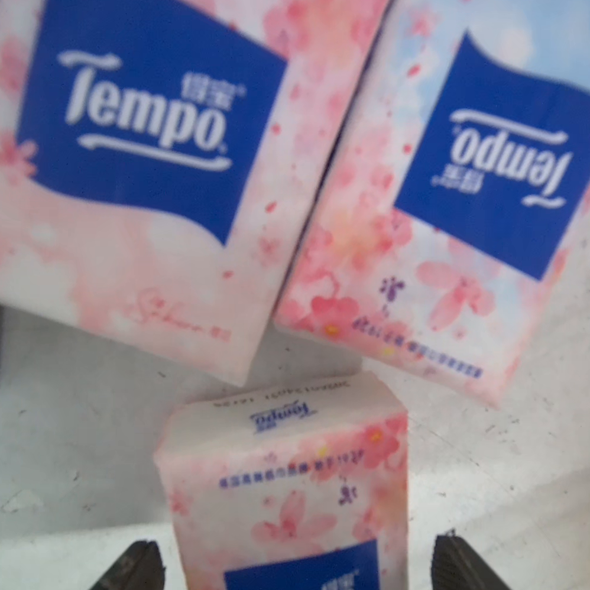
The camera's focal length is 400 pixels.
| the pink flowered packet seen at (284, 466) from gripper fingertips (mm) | 39 |
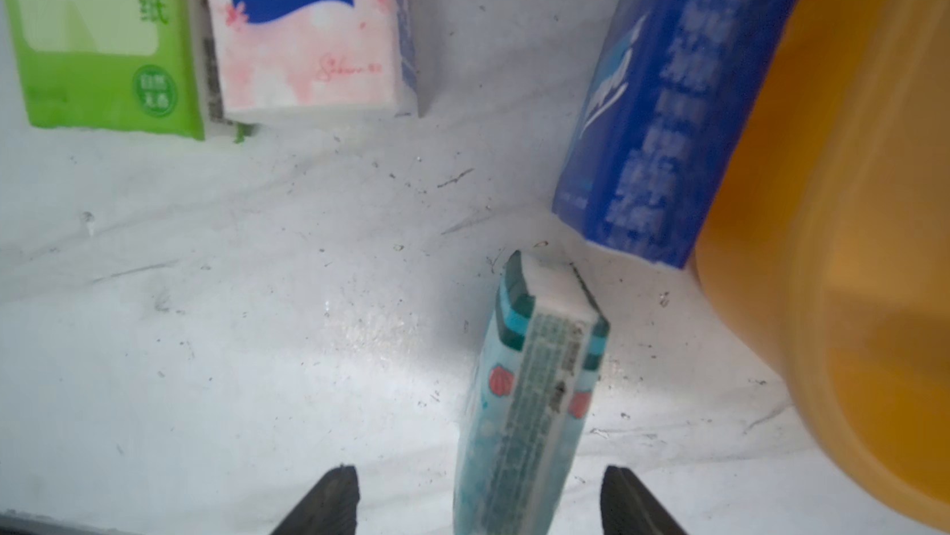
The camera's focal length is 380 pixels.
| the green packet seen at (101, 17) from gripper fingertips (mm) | 155 |
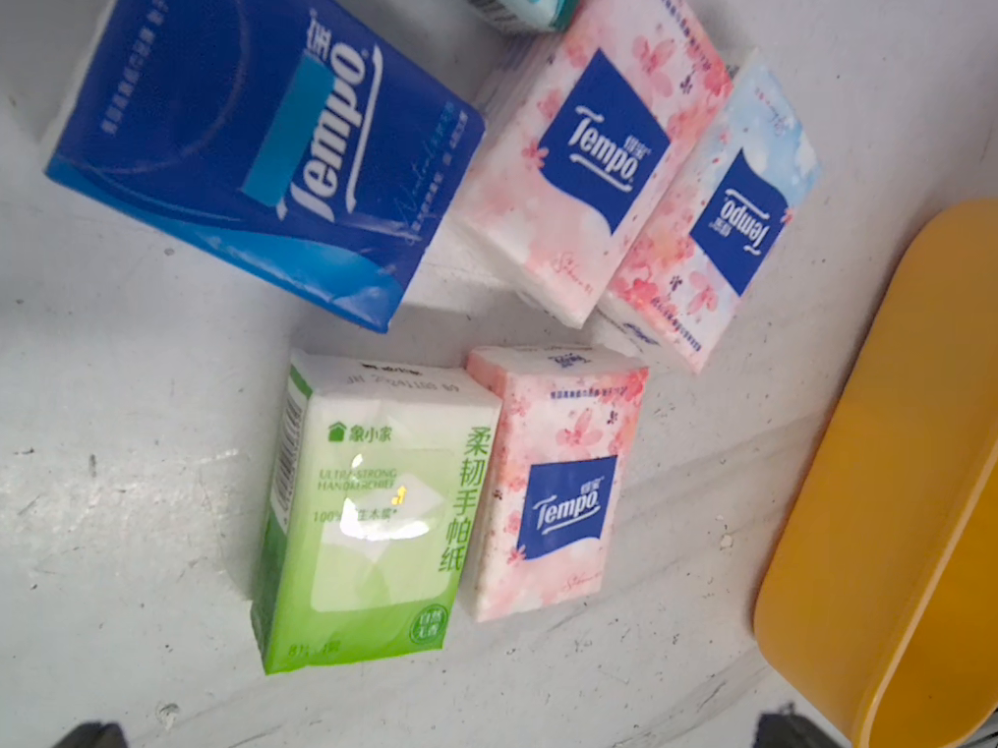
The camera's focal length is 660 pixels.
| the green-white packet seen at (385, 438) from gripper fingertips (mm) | 70 |
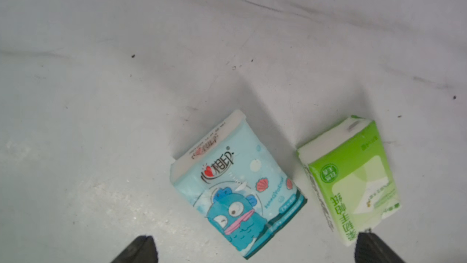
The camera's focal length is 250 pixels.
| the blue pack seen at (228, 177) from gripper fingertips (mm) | 45 |
